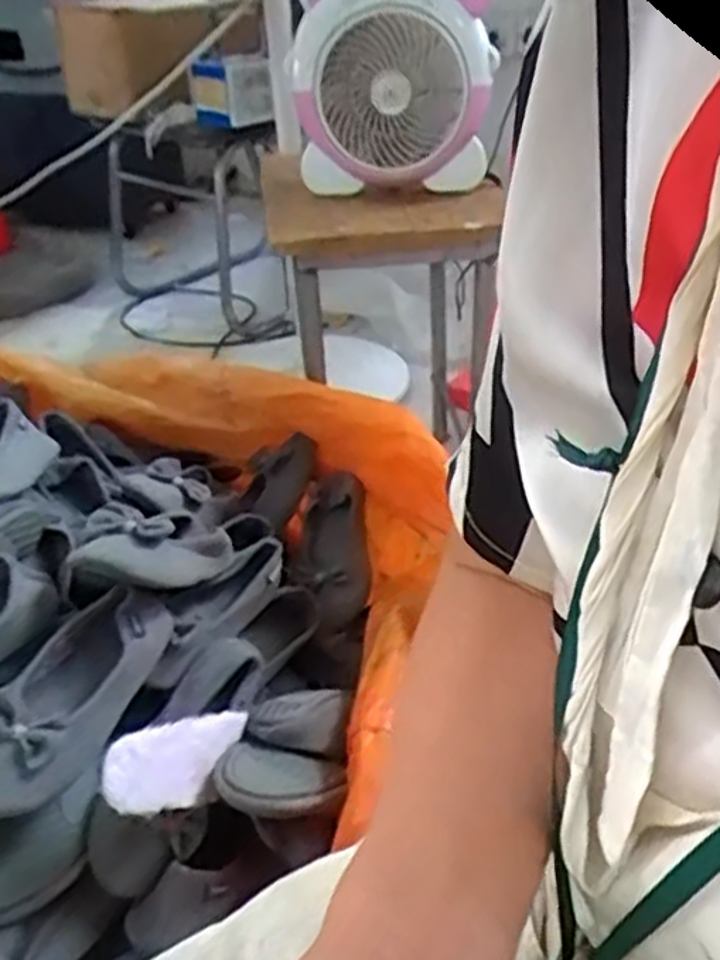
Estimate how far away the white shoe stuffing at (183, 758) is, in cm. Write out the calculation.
Opposite edges: (102, 764), (242, 735)
Real size ≈ 12.0 cm
Size in pixels = √((242 − 102)² + (764 − 735)²) = 143 px
Focal length ≈ 910 px
Distance from the camera = focal length × real size ÷ size in pixels = 910 × 12.0 ÷ 143 = 76.4 cm
